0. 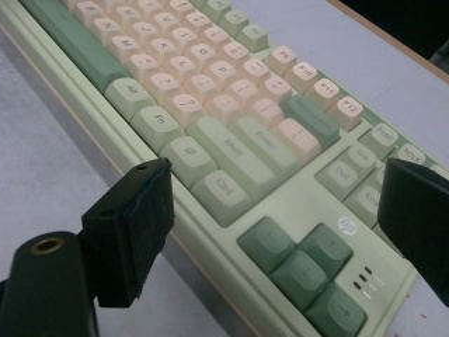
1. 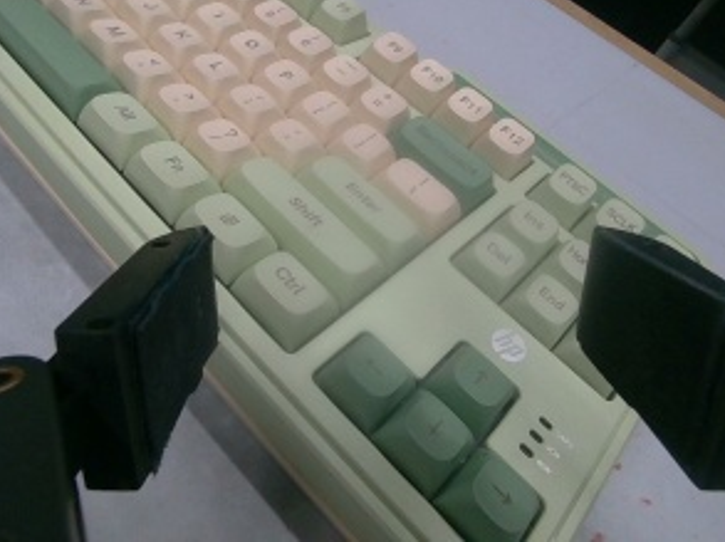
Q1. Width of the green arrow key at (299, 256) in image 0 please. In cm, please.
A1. 1.7 cm

